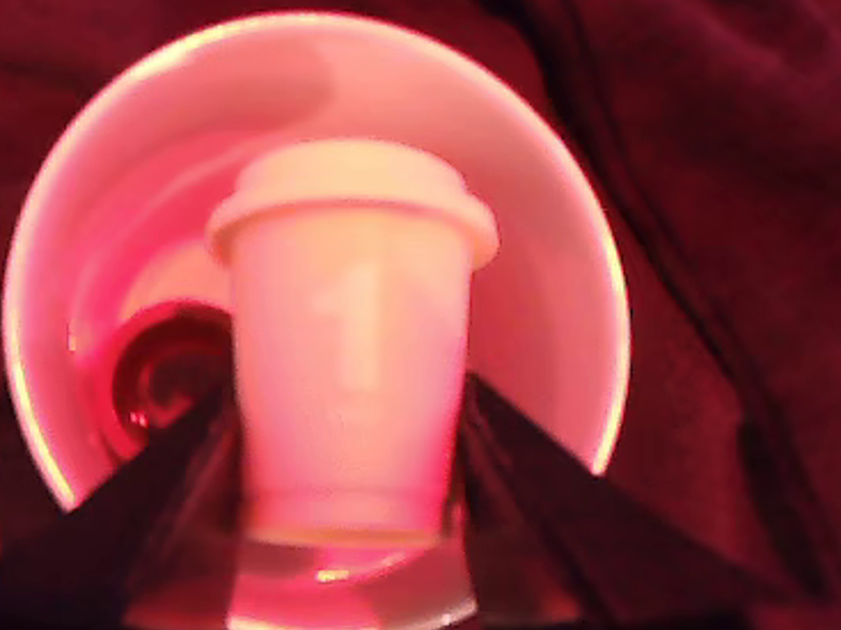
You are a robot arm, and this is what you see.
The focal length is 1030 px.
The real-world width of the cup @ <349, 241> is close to 0.028 m.
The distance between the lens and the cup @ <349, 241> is 0.120 m.
